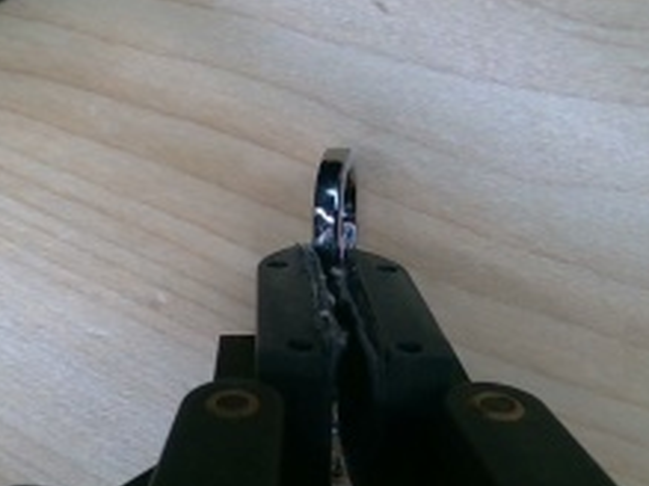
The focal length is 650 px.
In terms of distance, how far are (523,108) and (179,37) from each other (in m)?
0.065

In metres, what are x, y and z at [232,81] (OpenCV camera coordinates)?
(-0.017, -0.030, 0.121)

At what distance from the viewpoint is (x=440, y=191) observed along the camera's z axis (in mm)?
121

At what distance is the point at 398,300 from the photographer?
0.291 feet

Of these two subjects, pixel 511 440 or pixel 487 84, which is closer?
pixel 511 440

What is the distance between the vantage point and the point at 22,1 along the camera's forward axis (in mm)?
120

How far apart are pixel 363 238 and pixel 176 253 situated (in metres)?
0.035

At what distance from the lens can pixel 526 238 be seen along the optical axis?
0.399 feet

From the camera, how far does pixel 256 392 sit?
7.4cm

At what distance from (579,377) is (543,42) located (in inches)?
2.43

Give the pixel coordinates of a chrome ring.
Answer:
[333, 200]

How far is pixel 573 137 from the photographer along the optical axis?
0.402 ft

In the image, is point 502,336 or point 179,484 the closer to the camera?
point 179,484

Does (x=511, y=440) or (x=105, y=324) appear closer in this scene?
(x=511, y=440)

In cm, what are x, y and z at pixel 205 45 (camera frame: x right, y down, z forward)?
(-2.2, -3.7, 12.1)

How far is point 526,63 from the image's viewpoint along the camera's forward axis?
12.3 centimetres

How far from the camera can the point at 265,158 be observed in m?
0.121
